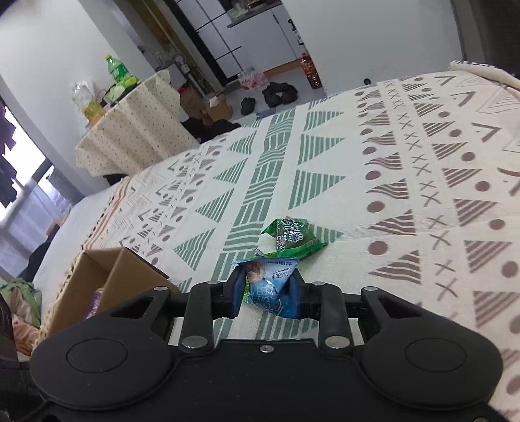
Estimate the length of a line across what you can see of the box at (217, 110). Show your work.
Physical span ≈ 19.1 cm
Endpoints: (209, 116), (229, 104)
Apparent span = √((229 - 209)² + (116 - 104)²) = 23 px
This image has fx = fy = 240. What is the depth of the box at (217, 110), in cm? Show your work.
Depth = focal length × physical span / apparent span = 240 × 19.1 / 23 = 199.3 cm
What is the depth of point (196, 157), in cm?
54.3
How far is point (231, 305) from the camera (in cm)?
9.3
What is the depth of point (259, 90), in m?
2.086
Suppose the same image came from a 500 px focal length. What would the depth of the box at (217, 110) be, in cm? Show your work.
Depth = focal length × physical span / apparent span = 500 × 19.1 / 23 = 415.2 cm
